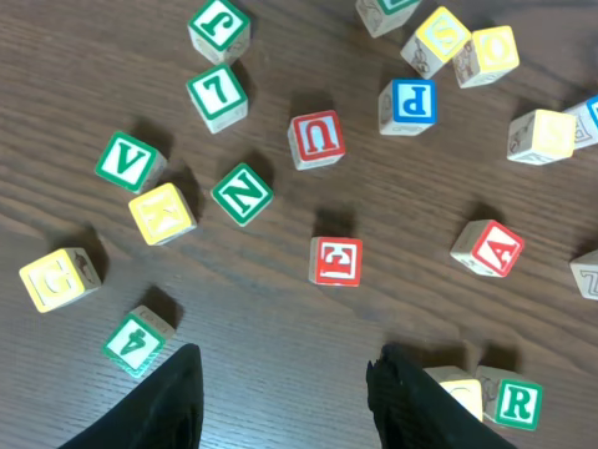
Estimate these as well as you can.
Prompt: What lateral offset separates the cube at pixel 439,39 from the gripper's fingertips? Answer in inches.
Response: Roughly 4.1 in to the right.

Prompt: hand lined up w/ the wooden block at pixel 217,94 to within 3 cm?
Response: No

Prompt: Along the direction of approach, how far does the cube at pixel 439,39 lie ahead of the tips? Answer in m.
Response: Around 0.230 m to go.

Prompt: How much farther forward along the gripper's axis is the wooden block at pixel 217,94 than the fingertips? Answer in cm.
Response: That'd be 19.7 cm.

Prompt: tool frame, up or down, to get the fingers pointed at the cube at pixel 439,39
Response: Move up.

